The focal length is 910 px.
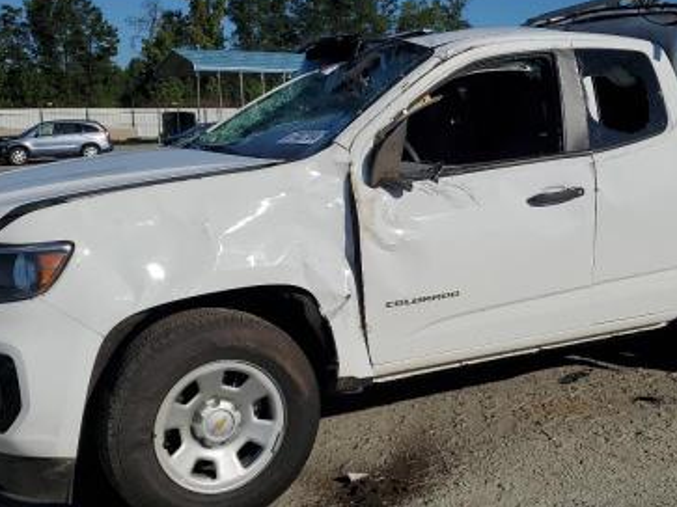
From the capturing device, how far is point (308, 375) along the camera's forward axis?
3.74 m

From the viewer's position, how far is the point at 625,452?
14.0ft

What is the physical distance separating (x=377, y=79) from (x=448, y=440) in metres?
1.81

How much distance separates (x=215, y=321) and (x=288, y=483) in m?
0.78

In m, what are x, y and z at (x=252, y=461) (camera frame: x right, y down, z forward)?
(-0.35, 0.85, 3.74)

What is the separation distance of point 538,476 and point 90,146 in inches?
1337

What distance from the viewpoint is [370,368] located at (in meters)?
3.95

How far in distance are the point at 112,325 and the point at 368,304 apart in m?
1.06

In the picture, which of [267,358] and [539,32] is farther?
[539,32]

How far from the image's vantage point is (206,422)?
3.61 m

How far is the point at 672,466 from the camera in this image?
408 centimetres

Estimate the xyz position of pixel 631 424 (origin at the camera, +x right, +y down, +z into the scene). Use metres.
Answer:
(1.53, 0.89, 4.64)

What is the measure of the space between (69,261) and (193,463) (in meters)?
0.93

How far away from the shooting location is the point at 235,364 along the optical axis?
359cm

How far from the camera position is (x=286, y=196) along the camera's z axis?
12.1 ft

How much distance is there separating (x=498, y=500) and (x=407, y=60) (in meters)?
2.02

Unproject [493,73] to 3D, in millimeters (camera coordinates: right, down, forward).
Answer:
(776, -902, 4529)

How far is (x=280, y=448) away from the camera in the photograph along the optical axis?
12.2 feet

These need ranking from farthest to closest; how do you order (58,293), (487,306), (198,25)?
(198,25), (487,306), (58,293)

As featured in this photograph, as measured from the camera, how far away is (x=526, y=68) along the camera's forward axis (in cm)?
443

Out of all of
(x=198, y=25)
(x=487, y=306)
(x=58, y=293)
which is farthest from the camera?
(x=198, y=25)

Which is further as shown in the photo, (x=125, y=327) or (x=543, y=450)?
(x=543, y=450)

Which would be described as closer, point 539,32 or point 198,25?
point 539,32
